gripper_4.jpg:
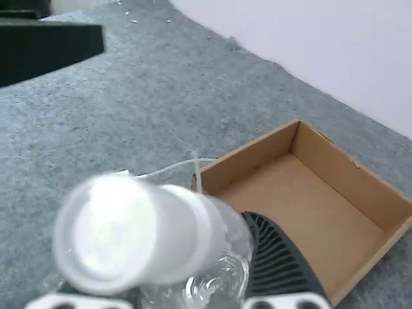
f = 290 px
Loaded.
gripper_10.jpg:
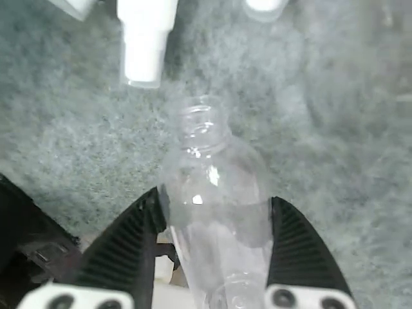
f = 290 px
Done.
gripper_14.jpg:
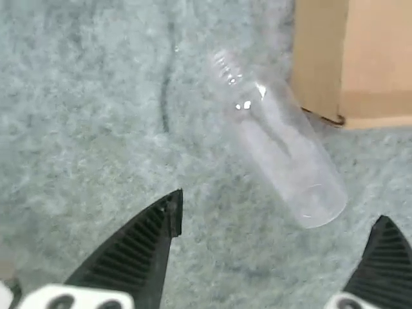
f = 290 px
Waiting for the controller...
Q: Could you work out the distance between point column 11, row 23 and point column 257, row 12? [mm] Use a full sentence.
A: From point column 11, row 23 to point column 257, row 12 it is 126 millimeters.
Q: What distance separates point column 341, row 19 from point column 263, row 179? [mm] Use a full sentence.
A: The segment joining point column 341, row 19 and point column 263, row 179 has a length of 104 millimeters.
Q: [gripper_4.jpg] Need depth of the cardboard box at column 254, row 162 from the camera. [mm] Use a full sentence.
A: The distance between the lens and the cardboard box at column 254, row 162 is 339 millimeters.
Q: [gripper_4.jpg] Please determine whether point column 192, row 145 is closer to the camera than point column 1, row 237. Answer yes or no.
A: no
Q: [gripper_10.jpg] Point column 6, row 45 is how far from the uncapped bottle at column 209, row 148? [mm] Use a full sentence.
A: From the uncapped bottle at column 209, row 148 to point column 6, row 45 it is 103 millimeters.
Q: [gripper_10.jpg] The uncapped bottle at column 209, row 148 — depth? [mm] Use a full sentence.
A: The uncapped bottle at column 209, row 148 sits 126 millimeters from the camera.
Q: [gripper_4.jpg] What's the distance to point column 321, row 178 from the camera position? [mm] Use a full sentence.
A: Along the camera's viewing axis, point column 321, row 178 is 351 millimeters out.
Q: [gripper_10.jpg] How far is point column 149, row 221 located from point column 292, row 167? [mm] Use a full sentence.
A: Point column 149, row 221 and point column 292, row 167 sit about 83 millimeters from each other.
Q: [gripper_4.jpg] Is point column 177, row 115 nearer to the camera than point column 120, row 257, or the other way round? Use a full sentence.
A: For point column 120, row 257 versus point column 177, row 115, closer to the camera is point column 120, row 257.
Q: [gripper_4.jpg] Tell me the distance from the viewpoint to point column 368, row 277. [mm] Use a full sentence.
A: Point column 368, row 277 sits 279 millimeters from the camera.
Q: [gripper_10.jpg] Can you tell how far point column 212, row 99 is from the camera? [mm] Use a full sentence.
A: From where the picture was taken, point column 212, row 99 is about 141 millimeters away.
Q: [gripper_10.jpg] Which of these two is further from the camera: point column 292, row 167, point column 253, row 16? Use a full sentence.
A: Measured from the camera, the farther of point column 292, row 167 and point column 253, row 16 is point column 292, row 167.
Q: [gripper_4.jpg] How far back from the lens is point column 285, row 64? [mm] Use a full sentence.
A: Relative to the camera, point column 285, row 64 sits at a depth of 509 millimeters.
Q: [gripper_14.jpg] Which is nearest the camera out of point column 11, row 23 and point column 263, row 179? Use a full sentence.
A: Between point column 11, row 23 and point column 263, row 179, the lens is nearest to point column 11, row 23.
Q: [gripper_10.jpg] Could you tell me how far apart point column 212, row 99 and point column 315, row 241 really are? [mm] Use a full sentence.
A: Point column 212, row 99 and point column 315, row 241 sit about 79 millimeters from each other.
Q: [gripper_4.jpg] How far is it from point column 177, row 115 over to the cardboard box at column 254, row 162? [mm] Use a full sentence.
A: Between point column 177, row 115 and the cardboard box at column 254, row 162, the distance is 134 millimeters.
